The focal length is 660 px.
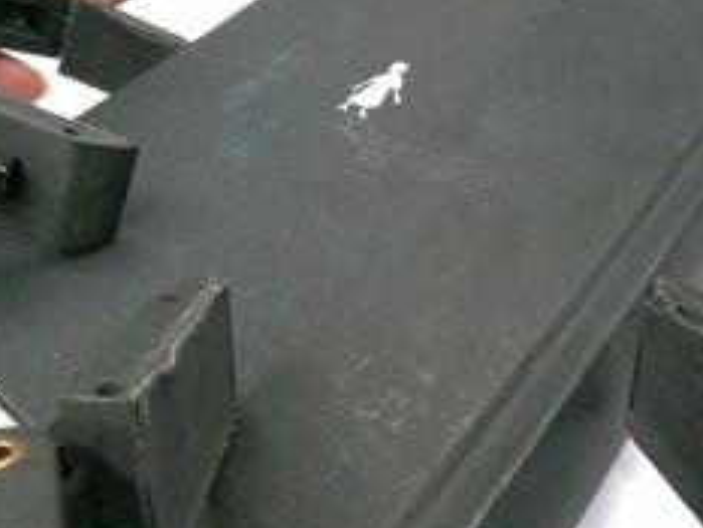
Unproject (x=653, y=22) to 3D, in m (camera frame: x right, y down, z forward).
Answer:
(0.078, -0.062, 0.168)

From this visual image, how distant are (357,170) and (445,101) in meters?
0.033

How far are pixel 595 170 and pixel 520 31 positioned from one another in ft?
0.217

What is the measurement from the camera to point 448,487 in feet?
0.275

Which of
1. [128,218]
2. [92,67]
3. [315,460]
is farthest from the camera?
[92,67]

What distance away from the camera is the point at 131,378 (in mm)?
68

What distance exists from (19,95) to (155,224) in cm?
12.2

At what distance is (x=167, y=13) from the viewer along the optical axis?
29.9 cm

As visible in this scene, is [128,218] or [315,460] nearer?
[315,460]

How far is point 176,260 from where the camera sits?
0.128 m

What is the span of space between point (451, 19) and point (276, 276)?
0.103 metres

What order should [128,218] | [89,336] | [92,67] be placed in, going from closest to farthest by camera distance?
[89,336] → [128,218] → [92,67]

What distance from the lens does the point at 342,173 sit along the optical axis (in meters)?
0.141

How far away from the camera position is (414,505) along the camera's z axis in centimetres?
8.3

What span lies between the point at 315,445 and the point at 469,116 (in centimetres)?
8.9

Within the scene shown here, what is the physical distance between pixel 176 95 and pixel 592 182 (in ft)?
0.377

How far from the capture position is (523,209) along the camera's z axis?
119 millimetres

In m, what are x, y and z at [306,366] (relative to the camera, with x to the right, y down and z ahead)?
(-0.007, 0.016, 0.100)

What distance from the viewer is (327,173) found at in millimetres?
142

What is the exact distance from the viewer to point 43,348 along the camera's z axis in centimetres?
11.5

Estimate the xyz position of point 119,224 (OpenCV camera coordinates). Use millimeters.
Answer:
(-49, -8, 143)

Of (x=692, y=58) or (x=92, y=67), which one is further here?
(x=92, y=67)

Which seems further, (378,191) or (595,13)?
(595,13)
